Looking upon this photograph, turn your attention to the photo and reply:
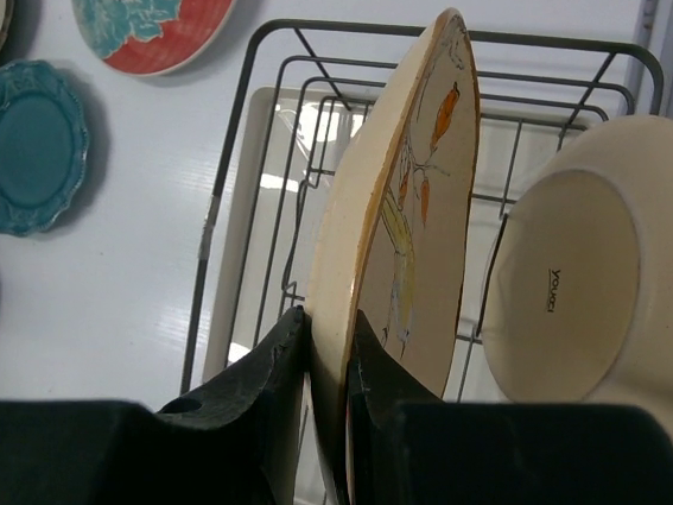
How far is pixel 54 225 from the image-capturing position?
1.828 feet

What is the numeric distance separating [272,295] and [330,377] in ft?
1.098

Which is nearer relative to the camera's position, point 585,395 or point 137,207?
point 585,395

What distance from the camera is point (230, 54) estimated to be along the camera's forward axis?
0.481m

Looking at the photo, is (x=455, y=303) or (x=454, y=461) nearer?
(x=454, y=461)

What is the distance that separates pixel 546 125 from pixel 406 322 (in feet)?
0.825

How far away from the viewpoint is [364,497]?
0.057 m

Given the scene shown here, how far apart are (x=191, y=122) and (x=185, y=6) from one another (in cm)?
11.9

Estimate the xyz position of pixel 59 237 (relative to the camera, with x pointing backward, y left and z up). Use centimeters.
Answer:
(-55.4, 32.8, 1.8)

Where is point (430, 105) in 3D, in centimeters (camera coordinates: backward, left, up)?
(-15.7, -3.2, 4.9)

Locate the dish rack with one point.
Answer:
[224, 191]

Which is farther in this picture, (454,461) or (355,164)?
(355,164)

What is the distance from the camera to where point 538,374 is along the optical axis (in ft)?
0.820

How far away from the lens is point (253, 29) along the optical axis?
47.3cm

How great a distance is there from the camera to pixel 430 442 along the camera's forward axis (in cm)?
3.2

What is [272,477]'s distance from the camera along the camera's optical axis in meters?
0.077

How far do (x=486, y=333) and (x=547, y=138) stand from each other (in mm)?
165

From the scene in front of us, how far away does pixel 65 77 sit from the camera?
524mm
